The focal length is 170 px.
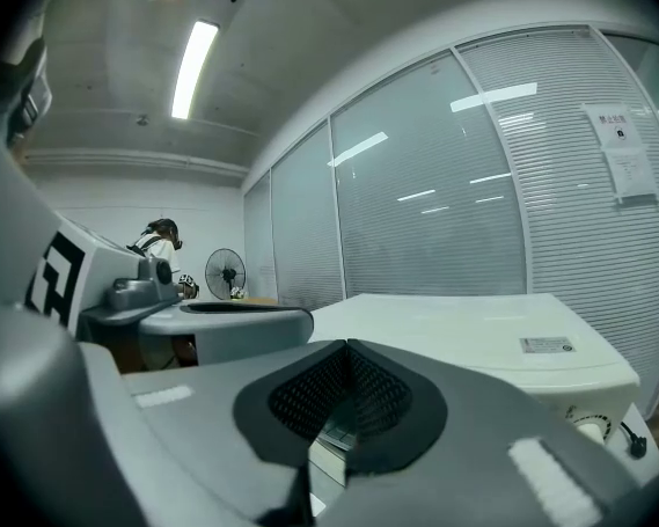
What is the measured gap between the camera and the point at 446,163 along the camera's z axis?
674mm

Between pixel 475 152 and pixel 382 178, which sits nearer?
pixel 475 152

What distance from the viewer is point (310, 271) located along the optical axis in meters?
1.513

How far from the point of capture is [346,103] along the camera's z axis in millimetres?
1069

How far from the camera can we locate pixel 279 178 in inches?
72.27

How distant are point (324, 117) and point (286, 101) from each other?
0.997 metres

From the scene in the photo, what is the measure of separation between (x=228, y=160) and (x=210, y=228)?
3.904 feet

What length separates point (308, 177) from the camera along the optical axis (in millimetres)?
1460

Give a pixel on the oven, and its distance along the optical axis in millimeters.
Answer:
(483,337), 129 millimeters

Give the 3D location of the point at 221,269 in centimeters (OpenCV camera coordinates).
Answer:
(-165.0, 9.9, 248.6)

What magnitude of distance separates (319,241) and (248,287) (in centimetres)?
193.7

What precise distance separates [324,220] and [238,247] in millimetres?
2047

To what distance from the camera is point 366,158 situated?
1.012 meters

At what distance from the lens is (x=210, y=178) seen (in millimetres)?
2548

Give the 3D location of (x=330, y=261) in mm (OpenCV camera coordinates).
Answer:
(8, -17, 1326)

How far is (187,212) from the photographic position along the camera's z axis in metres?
2.344

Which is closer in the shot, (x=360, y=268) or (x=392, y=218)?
(x=392, y=218)

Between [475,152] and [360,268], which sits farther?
[360,268]
